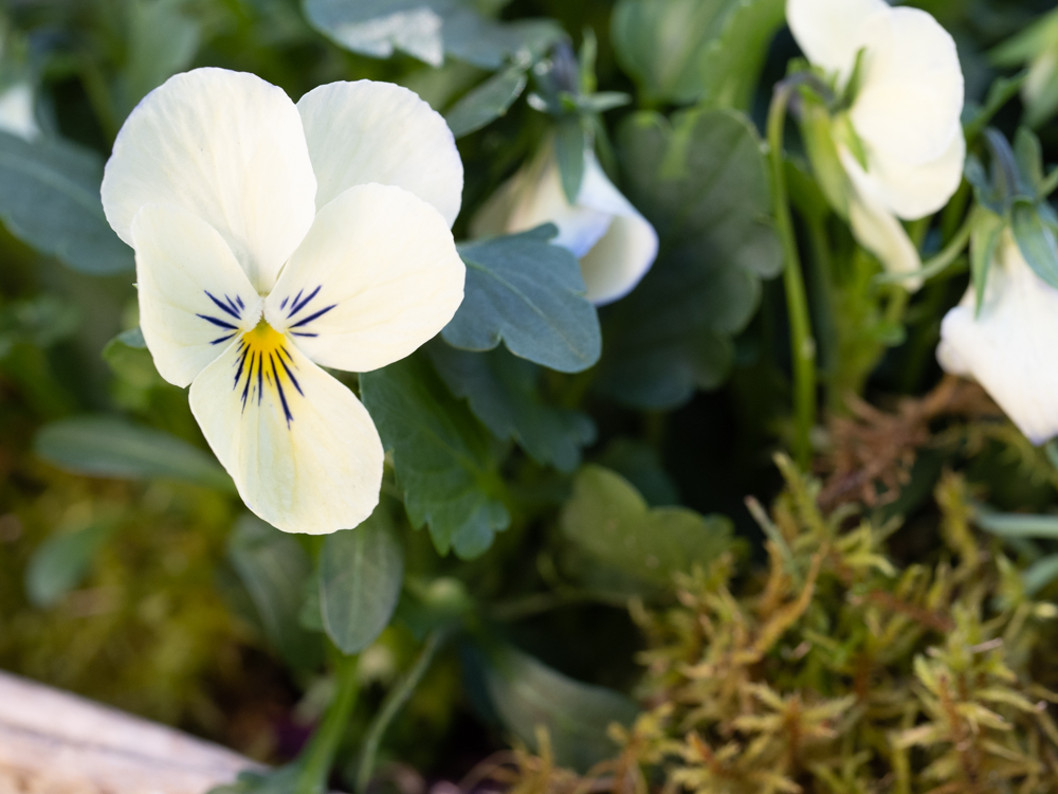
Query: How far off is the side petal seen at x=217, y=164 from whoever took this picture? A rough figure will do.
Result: In this image, the depth of the side petal seen at x=217, y=164 is roughly 4 inches.
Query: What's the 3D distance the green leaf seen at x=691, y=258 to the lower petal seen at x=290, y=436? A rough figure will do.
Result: As the crow flies, the green leaf seen at x=691, y=258 to the lower petal seen at x=290, y=436 is 2 inches.
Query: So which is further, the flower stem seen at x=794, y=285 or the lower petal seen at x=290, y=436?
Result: Of the flower stem seen at x=794, y=285 and the lower petal seen at x=290, y=436, the one farther from the camera is the flower stem.
